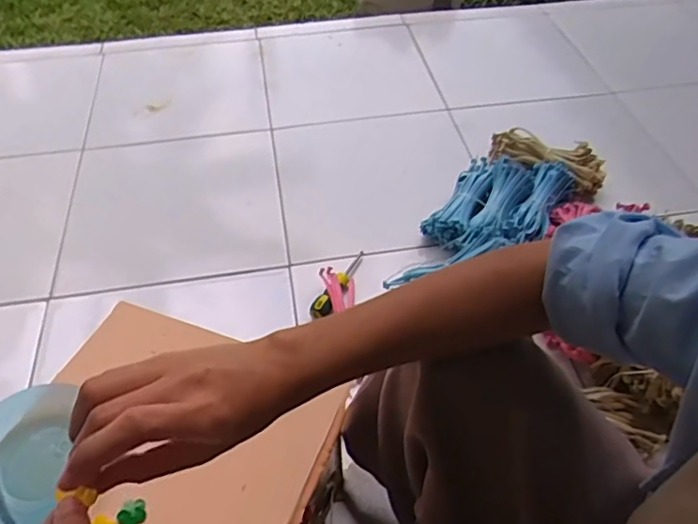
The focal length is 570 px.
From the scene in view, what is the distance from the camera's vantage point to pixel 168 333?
0.587 m

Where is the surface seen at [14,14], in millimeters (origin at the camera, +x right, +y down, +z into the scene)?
(-1117, -826, 1889)

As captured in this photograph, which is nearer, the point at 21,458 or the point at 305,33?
the point at 21,458

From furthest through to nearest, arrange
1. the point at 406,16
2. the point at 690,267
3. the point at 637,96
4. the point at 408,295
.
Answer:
the point at 406,16 → the point at 637,96 → the point at 408,295 → the point at 690,267

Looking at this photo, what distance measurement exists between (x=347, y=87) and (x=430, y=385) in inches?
48.56

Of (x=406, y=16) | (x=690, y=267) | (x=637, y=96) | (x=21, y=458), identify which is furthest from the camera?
(x=406, y=16)

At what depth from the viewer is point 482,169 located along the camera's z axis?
1.001 metres

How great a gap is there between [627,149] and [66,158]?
4.157 ft

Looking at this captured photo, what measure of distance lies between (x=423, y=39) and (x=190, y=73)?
1.960 feet

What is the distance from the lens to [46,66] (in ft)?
4.424

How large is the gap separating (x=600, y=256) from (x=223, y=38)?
50.84 inches

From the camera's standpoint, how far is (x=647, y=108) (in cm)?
125.4

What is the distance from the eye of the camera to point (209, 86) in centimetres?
138.4

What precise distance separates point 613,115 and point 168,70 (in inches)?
40.67

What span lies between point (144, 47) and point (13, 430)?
1097mm

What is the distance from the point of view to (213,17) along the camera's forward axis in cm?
194.4

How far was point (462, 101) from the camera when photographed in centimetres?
171.5

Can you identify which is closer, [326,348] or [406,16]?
[326,348]

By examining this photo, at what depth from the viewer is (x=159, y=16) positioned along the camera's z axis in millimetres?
1915

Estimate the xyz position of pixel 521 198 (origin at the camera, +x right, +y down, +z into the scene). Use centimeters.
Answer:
(29.7, -10.9, 97.5)

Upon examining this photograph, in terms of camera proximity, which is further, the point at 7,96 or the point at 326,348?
the point at 7,96

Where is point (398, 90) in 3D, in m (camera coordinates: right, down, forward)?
(0.131, -0.454, 1.499)

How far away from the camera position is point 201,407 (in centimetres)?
27.3
